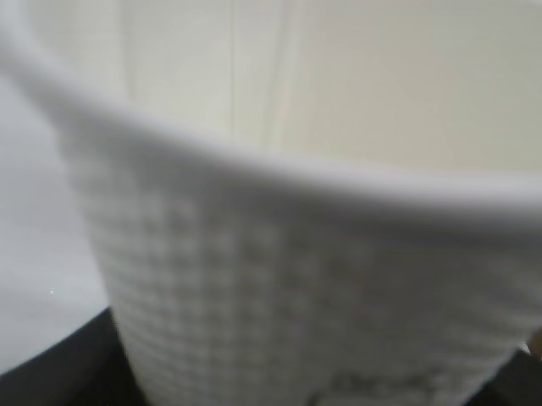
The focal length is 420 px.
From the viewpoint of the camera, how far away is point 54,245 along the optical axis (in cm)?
24.7

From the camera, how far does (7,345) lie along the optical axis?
192 millimetres

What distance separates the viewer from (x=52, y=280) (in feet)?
0.742

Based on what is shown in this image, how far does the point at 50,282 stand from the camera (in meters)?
0.224

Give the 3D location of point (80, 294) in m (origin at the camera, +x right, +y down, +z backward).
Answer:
(-0.101, 0.056, -0.223)

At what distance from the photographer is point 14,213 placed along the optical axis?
10.30 inches

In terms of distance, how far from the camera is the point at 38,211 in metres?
0.268

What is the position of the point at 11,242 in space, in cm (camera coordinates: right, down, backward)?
(-14.9, 3.1, -24.1)

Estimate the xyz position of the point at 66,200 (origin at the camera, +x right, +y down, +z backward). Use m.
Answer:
(-0.139, 0.007, -0.285)

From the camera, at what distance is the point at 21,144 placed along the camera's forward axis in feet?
1.074

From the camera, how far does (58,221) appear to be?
265 mm

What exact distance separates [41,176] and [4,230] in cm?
6.4

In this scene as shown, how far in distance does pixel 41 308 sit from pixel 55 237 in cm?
5.4

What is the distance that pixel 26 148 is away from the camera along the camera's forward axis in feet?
1.066
